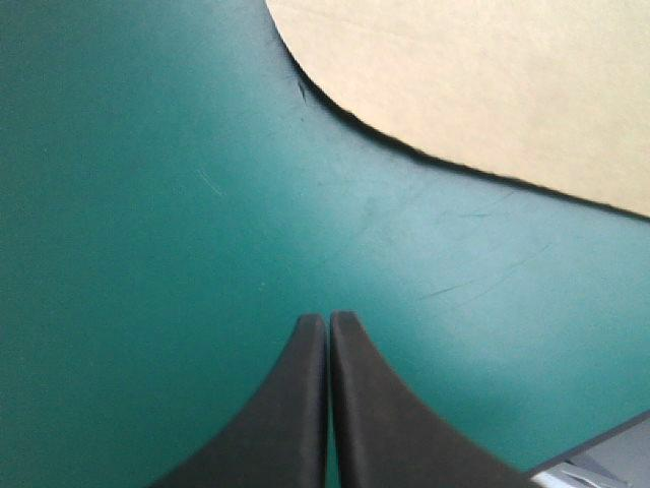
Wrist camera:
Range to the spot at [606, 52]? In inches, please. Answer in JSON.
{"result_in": 7.8}

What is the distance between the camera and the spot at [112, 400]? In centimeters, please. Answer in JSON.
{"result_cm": 20.4}

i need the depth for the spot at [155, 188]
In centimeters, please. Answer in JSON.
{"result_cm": 21.5}

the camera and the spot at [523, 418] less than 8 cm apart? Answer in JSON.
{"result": false}

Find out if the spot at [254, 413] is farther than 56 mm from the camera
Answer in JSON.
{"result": true}

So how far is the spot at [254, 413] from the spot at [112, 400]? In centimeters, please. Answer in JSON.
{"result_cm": 15.4}

